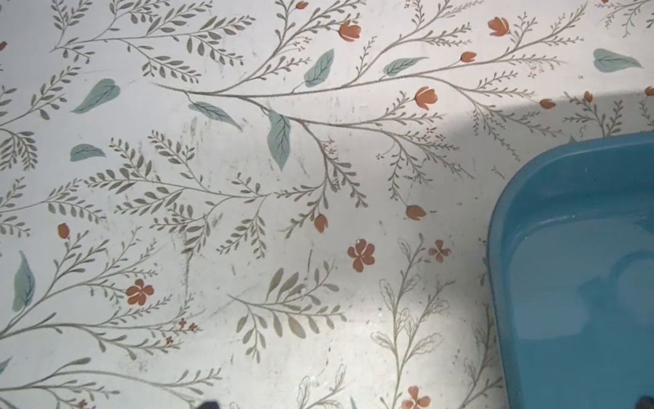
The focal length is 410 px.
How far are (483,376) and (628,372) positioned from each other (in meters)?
0.075

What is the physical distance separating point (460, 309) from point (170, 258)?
0.563ft

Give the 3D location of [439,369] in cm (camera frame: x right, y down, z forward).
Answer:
(6.1, 8.2, 21.5)

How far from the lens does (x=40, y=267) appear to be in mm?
288

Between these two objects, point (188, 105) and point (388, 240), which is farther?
point (188, 105)

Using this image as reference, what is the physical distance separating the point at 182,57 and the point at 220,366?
0.196 m

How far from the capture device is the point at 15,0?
0.361m

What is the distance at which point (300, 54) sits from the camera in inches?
11.58

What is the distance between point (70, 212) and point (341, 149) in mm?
169

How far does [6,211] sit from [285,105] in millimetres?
178

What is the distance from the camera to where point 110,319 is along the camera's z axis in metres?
0.268

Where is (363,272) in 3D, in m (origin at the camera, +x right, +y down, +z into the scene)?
(0.023, 0.036, 0.240)

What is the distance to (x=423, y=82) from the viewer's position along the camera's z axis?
26.7cm

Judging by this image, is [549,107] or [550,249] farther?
[549,107]

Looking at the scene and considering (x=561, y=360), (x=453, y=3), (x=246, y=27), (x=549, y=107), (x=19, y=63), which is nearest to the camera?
(x=561, y=360)

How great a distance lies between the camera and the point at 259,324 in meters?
0.246

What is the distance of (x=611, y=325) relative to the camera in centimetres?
19.3

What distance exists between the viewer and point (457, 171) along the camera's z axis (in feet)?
0.798

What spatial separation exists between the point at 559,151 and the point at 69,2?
36.2cm

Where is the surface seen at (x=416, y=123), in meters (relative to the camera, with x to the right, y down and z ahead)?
(0.059, -0.050, 0.259)

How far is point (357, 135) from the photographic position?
0.266m

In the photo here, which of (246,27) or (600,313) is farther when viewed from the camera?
(246,27)

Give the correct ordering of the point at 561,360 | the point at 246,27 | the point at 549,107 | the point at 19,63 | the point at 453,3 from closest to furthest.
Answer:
the point at 561,360, the point at 549,107, the point at 453,3, the point at 246,27, the point at 19,63
